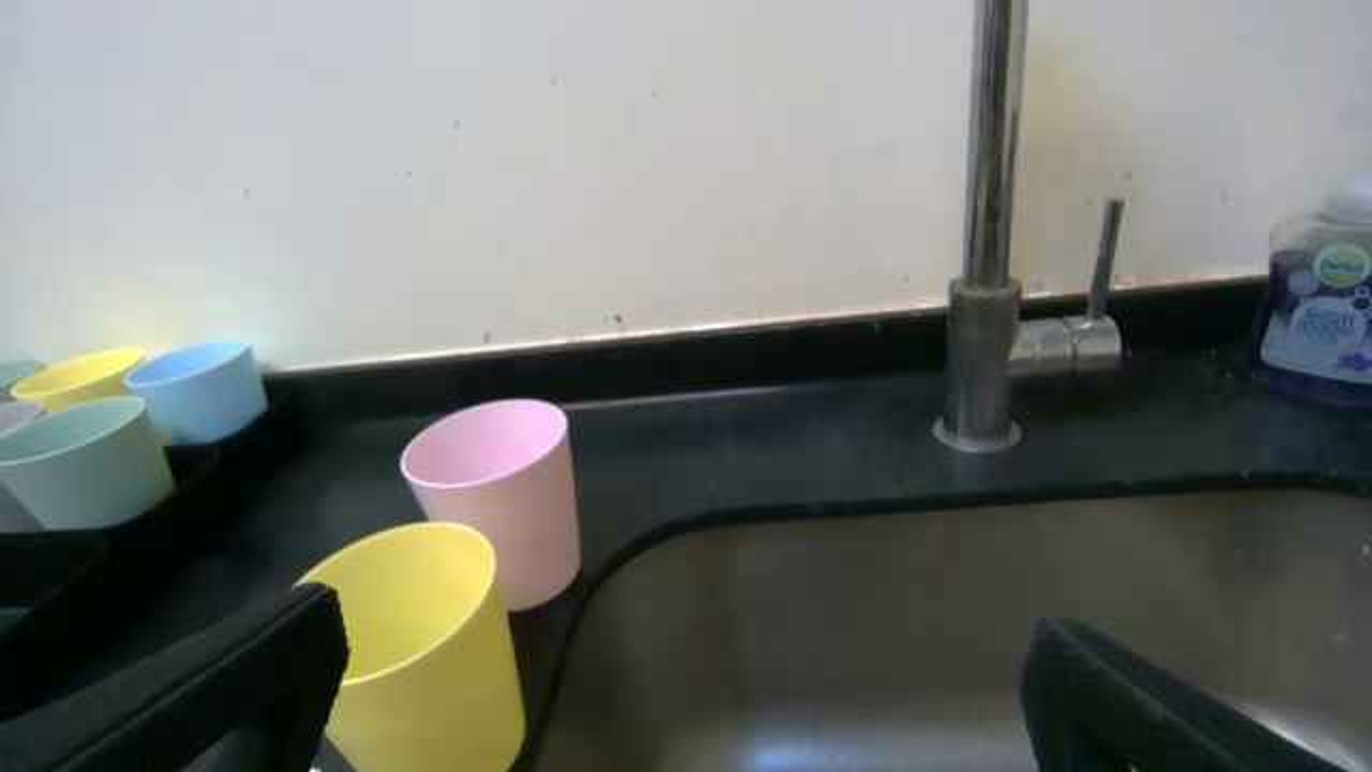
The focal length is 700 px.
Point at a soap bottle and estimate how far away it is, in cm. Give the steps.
Pixel: (1313, 331)
Endpoints: (1309, 213), (1309, 397)
Size in pixels = 397 - 213 = 184 px
True size ≈ 10.6 cm
Depth = focal length * true size / size in pixels = 700 * 10.6 / 184 = 40.3 cm
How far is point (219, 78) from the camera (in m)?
0.468
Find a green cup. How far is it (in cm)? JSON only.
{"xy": [82, 459], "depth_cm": 40.6}
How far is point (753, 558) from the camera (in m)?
0.348
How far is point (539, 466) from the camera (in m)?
0.307
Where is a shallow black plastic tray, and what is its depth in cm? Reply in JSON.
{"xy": [78, 575], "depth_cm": 35.0}
